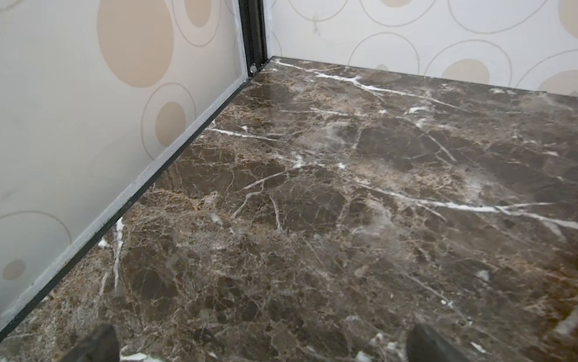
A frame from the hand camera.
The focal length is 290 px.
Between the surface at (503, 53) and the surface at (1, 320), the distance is 24 in.
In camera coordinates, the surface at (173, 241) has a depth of 10 in.
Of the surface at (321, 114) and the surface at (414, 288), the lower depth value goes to the surface at (414, 288).
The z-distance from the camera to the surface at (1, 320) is 9 in.
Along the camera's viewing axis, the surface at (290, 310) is 8 in out.
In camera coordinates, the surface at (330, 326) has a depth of 8 in.
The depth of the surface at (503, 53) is 16 in.
